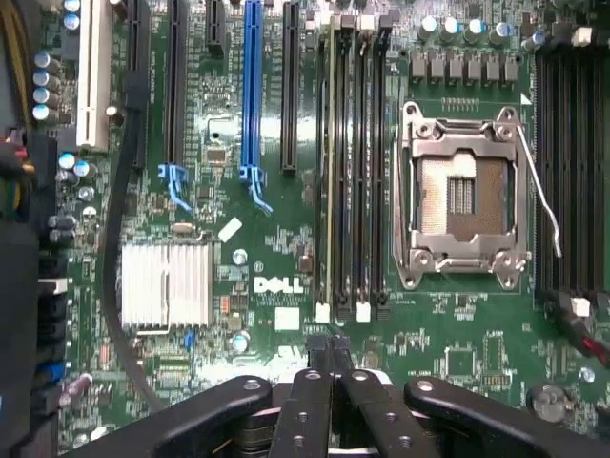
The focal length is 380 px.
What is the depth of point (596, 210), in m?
0.208
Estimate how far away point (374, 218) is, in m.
0.204
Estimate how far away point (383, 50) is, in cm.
20.1
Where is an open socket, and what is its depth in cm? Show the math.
Location: (463, 196)
Edge pixels: (461, 119), (461, 272)
Apparent span = 272 - 119 = 153 px
True span ≈ 8.4 cm
Depth = focal length × true span / apparent span = 380 × 8.4 / 153 = 20.9 cm
